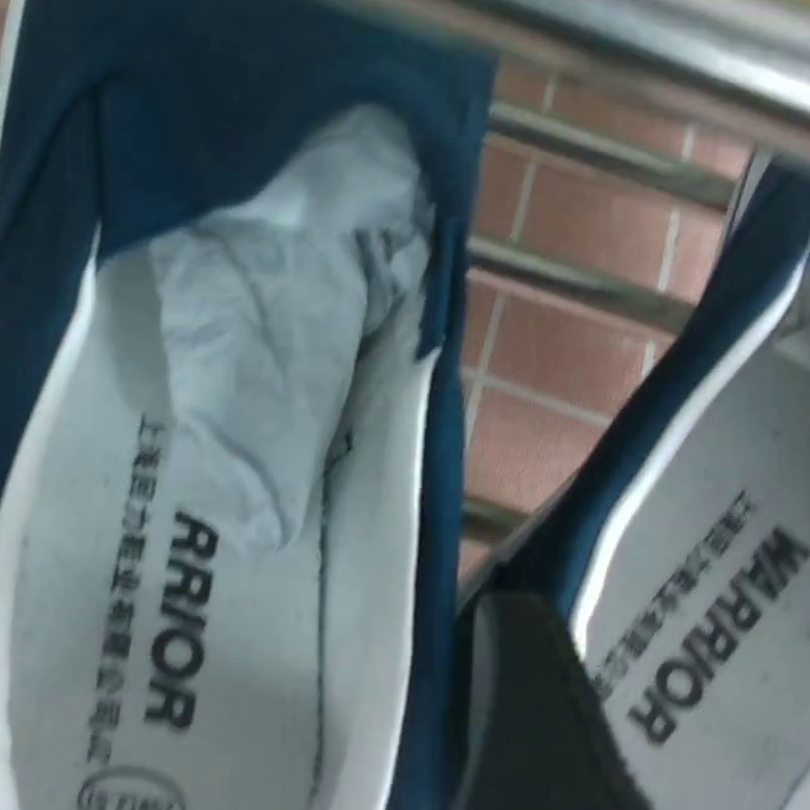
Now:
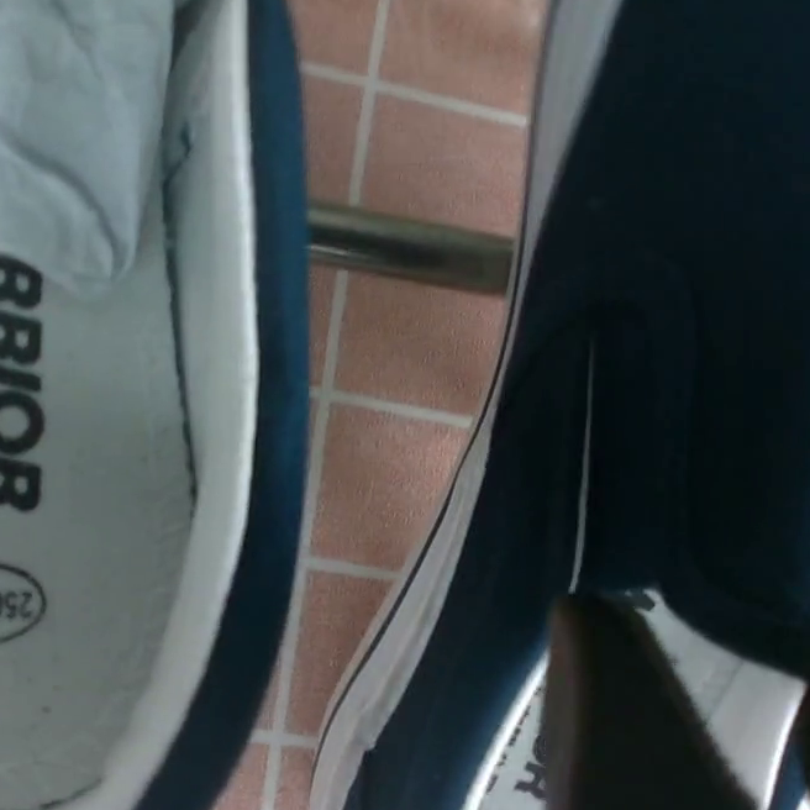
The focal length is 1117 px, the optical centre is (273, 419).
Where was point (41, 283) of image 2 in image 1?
[216, 541]
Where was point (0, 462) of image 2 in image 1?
[164, 686]
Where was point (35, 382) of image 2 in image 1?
[201, 622]
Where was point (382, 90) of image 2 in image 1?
[490, 379]
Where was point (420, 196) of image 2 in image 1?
[515, 475]
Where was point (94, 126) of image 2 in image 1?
[280, 427]
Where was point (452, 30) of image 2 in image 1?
[556, 334]
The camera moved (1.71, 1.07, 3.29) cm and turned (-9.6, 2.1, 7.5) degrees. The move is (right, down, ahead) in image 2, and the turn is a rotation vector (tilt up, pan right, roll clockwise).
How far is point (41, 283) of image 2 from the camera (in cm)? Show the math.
Same point in image 1: (216, 541)
Lens distortion: small
Without the rotation = (216, 541) rotated by (9.6, -2.1, -7.5) degrees = (179, 363)
Disparity in x = 179 - 41 = 138 px
Pixels from centre = 179 - 273 = -94 px
Depth = (focal length · move right - pixels from centre · move ahead) / disparity = (1117 · 1.71 - (-94) · 3.29) / 138 = (1910.07 - (-309.26)) / 138 = 2219.33 / 138 = 16.1 cm
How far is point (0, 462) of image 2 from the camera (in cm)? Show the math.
Same point in image 1: (164, 686)
Lens distortion: small
Without the rotation = (164, 686) rotated by (9.6, -2.1, -7.5) degrees = (149, 509)
Disparity in x = 149 - 0 = 149 px
Pixels from centre = 149 - 273 = -124 px
Depth = (focal length · move right - pixels from centre · move ahead) / disparity = (1117 · 1.71 - (-124) · 3.29) / 149 = (1910.07 - (-407.96)) / 149 = 2318.03 / 149 = 15.6 cm
